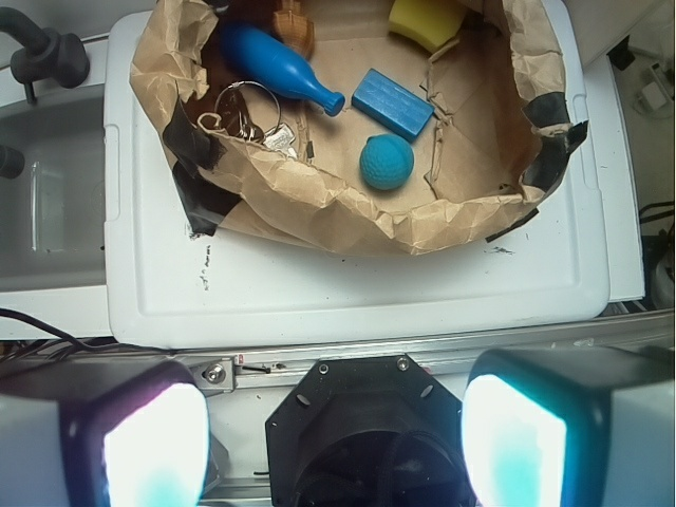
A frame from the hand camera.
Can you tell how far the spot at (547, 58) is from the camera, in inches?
7 in

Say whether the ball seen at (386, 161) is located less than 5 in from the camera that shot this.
no

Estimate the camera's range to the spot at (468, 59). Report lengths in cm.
28 cm

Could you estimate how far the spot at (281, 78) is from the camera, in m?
0.26 m

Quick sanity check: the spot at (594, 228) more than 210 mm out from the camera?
yes

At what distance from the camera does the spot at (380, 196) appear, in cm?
28 cm

